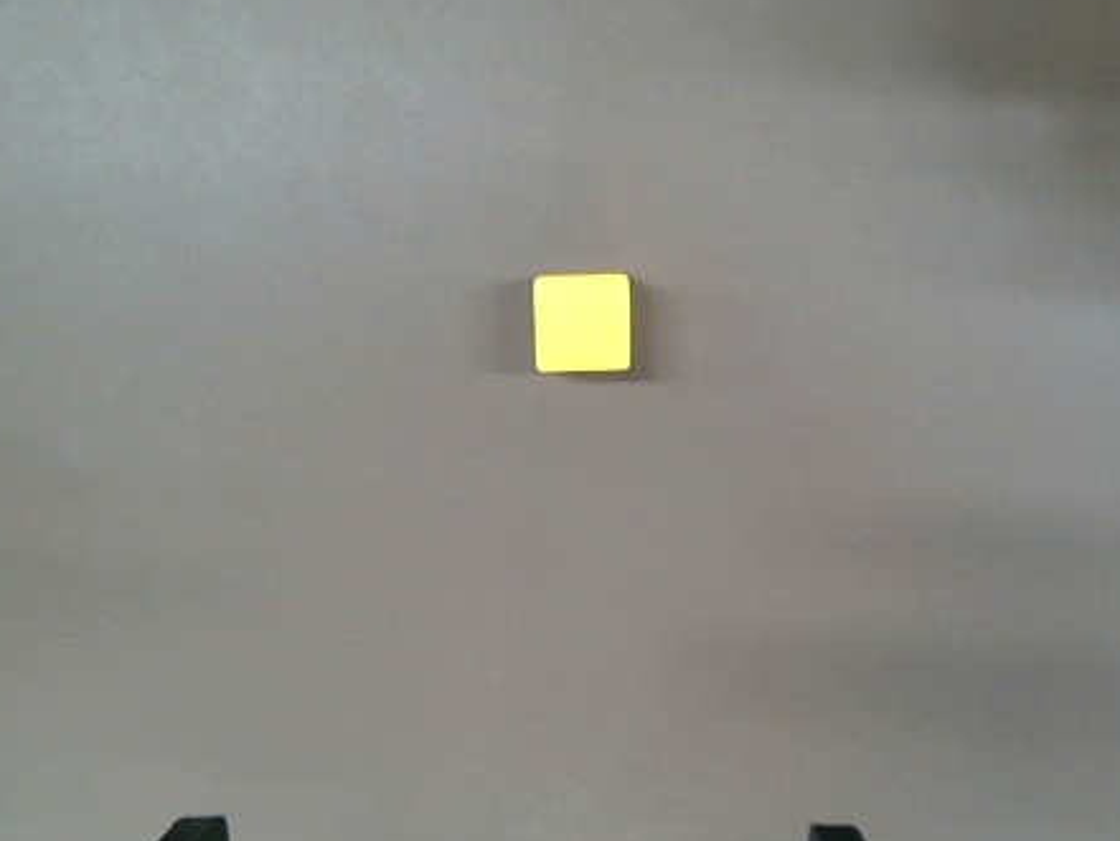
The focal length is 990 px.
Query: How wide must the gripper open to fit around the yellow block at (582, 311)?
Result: 1.9 in
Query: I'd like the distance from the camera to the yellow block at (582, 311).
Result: 20.2 in
